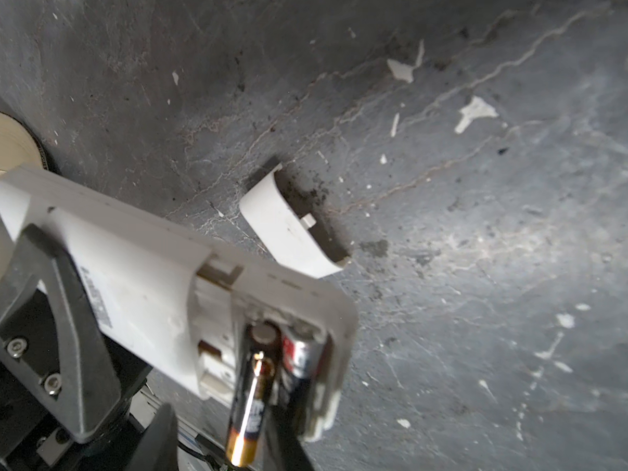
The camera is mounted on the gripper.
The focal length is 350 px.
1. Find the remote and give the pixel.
(143, 286)
